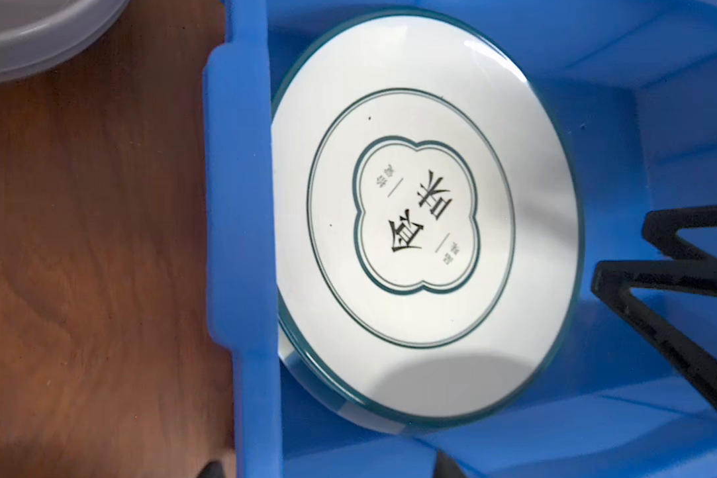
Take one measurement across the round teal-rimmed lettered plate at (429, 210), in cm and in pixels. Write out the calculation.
True size ≈ 19.9 cm
Edges: (421, 12), (436, 427)
Size in the image = √((436 - 421)² + (427 - 12)²) = 415 px
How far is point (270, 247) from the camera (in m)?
0.138
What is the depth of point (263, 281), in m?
0.136
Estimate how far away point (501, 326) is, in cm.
24.5
